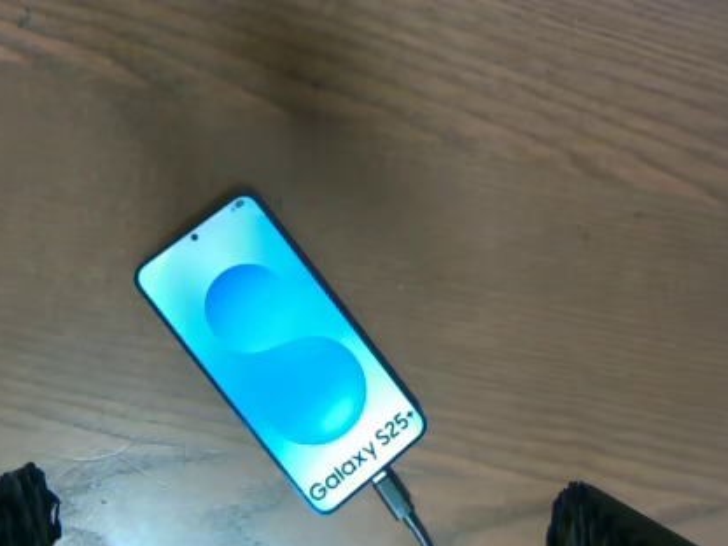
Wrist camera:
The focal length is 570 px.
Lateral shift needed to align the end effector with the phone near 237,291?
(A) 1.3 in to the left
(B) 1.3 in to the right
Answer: (A) 1.3 in to the left
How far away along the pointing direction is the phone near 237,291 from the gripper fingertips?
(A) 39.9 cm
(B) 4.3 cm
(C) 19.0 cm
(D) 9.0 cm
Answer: (C) 19.0 cm
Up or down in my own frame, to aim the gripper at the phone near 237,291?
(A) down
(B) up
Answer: (A) down
